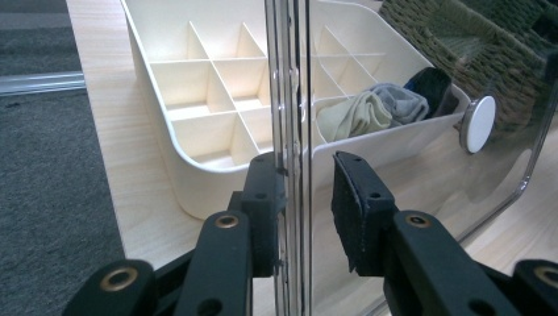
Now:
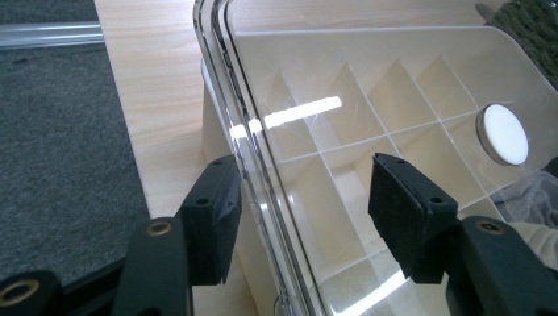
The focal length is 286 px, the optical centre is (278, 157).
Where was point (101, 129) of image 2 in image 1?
[84, 159]
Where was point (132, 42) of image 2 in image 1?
[91, 22]
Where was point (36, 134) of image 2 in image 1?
[21, 166]
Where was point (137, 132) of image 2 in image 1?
[88, 68]
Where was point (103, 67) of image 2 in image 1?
[88, 107]
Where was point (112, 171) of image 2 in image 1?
[92, 195]
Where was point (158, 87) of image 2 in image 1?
[108, 46]
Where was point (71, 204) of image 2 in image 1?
[50, 226]
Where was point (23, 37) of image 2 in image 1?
[17, 85]
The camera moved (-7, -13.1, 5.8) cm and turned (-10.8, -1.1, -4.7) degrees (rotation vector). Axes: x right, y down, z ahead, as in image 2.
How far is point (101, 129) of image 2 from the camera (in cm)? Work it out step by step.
In image 1: (84, 159)
Lens distortion: small
Corrected for the turn = (84, 159) rotated by (10.8, 1.1, 4.7) degrees = (91, 89)
Disparity in y = 89 - 129 = -40 px
Pixels from centre = 89 - 157 = -68 px
Depth = (focal length × move down - pixels from centre × move ahead) / disparity = (286 × (-13.1) - (-68) × 5.8) / (-40) = (-3746.6 - (-394.4)) / (-40) = -3352.2 / (-40) = 83.8 cm
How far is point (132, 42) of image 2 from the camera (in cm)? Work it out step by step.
In image 1: (91, 22)
Lens distortion: small
Corrected for the turn = (91, 22) rotated by (10.8, 1.1, 4.7) degrees = (92, -66)
Disparity in y = -66 - 42 = -108 px
Pixels from centre = -66 - 157 = -223 px
Depth = (focal length × move down - pixels from centre × move ahead) / disparity = (286 × (-13.1) - (-223) × 5.8) / (-108) = (-3746.6 - (-1293.4)) / (-108) = -2453.2 / (-108) = 22.7 cm
